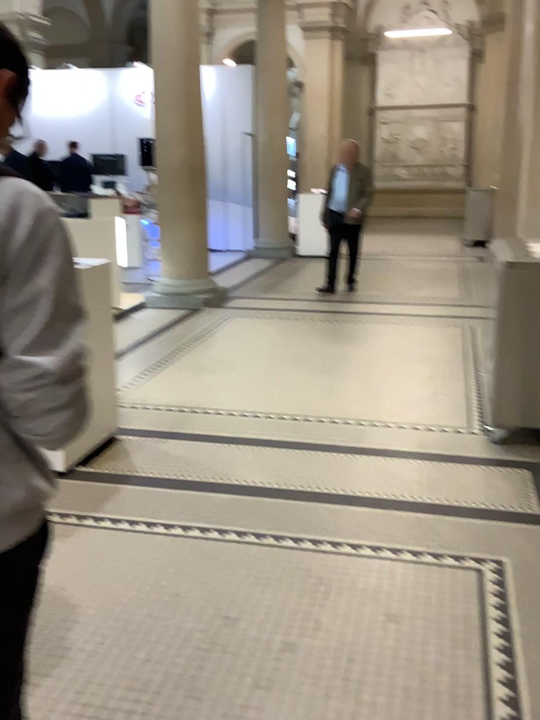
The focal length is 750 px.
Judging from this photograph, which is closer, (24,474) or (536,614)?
(24,474)

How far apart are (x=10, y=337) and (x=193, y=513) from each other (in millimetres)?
2437

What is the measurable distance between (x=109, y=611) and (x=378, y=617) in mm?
923

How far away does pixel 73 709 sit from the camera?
2.18 metres

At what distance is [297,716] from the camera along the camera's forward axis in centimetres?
213

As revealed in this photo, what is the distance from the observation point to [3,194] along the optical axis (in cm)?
103

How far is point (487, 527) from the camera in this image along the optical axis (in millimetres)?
3178

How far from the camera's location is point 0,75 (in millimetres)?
1198

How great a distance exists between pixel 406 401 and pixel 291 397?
747 millimetres

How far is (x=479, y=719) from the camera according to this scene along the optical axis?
2.12m

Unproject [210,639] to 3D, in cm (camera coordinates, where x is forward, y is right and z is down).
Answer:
(247, -19, 90)

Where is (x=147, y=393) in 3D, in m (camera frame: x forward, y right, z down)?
(4.98, -0.81, 0.22)

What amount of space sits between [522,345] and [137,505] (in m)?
2.09

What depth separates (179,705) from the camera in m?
2.18

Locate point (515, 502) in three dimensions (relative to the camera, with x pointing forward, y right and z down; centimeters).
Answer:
(341, 112, 65)

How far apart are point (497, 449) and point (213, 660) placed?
2.22m

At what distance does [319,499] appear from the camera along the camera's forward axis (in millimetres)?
3484

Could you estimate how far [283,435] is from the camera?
4.28 meters

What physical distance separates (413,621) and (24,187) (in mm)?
2043
